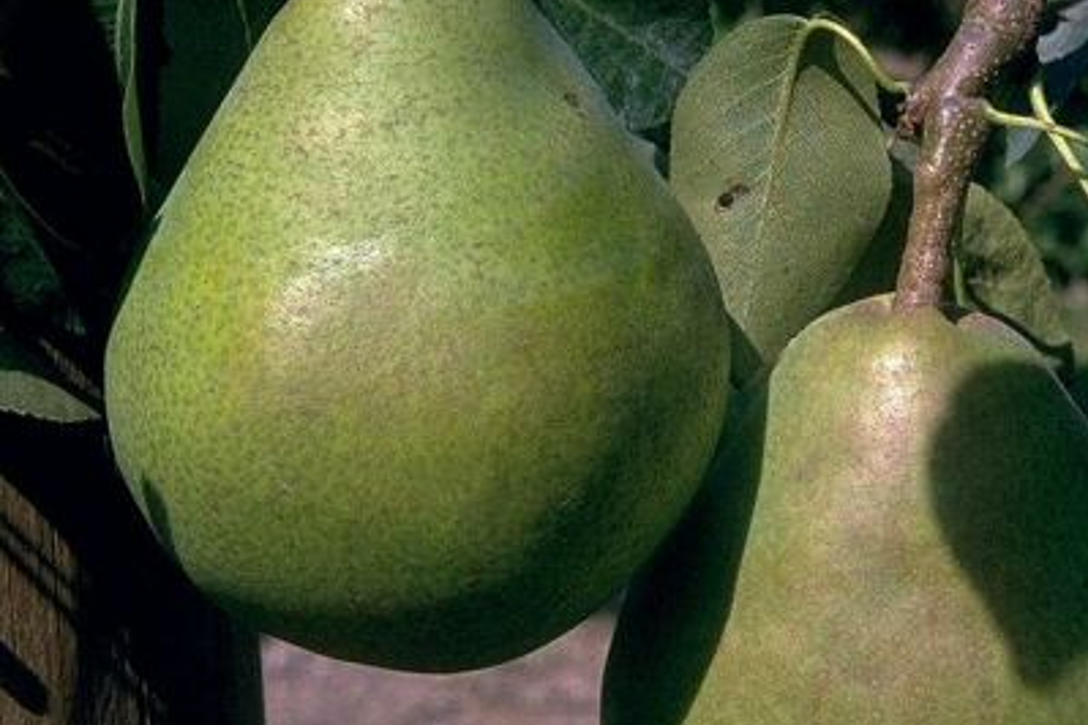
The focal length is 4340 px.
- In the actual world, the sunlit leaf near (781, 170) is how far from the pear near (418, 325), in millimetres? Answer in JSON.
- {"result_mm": 100}
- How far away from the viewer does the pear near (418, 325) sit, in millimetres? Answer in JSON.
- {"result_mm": 531}
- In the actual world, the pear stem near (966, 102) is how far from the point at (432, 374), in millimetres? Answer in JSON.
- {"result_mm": 89}
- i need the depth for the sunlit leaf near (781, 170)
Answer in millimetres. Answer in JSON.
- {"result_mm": 616}
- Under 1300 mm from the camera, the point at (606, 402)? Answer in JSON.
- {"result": true}
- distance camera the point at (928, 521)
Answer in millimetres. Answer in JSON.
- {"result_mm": 561}
